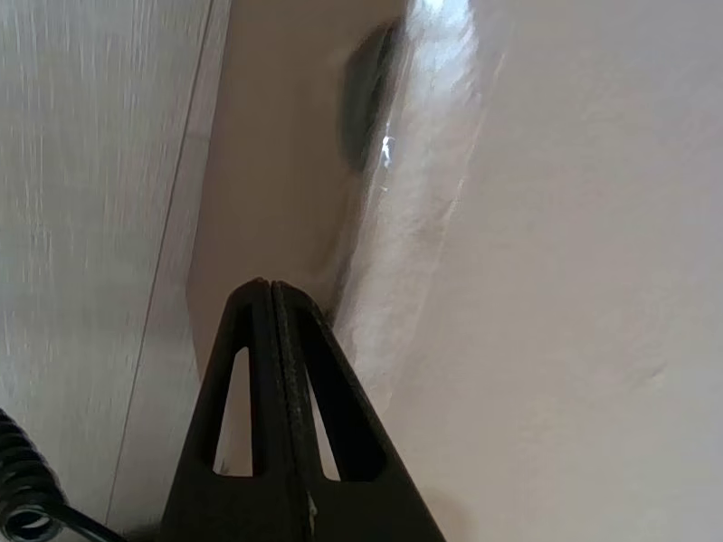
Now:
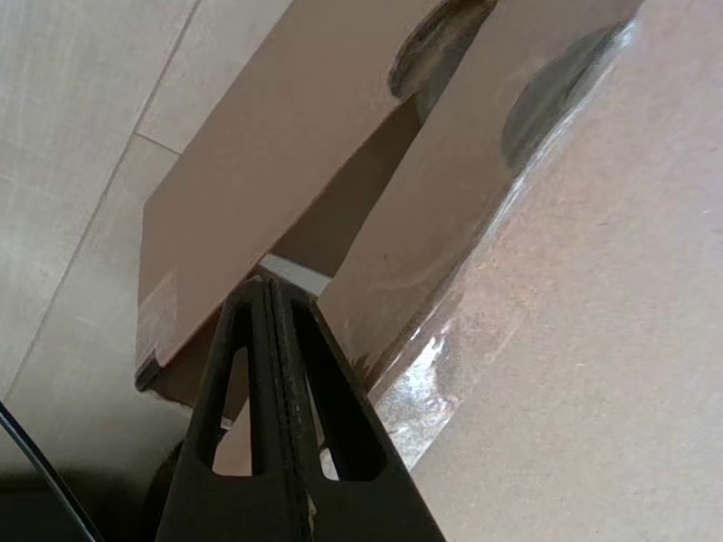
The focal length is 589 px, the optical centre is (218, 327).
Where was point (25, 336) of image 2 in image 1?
[123, 389]
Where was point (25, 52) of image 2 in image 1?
[47, 77]
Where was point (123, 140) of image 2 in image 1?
[174, 146]
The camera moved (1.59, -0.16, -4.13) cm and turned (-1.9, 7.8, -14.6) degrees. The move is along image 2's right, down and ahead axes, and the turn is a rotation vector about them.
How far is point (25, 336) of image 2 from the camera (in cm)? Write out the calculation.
Same point in image 1: (123, 389)
Lens distortion: small
Corrected for the turn = (123, 389) rotated by (1.9, -7.8, 14.6) degrees = (29, 334)
Parallax in x = 29 - 25 = 4 px, too small to triangulate
Depth by eye ≈ 38.2 cm
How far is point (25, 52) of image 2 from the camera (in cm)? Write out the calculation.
Same point in image 1: (47, 77)
Lens distortion: small
Corrected for the turn = (47, 77) rotated by (1.9, -7.8, 14.6) degrees = (30, -6)
Parallax in y = -6 - 52 = -58 px
Pixels from centre = -6 - 327 = -333 px
Depth = (focal length · move down - pixels from centre · move ahead) / parallax = (589 · (-0.16) - (-333) · (-4.13)) / (-58) = (-94.24 - 1375.29) / (-58) = -1469.53 / (-58) = 25.3 cm
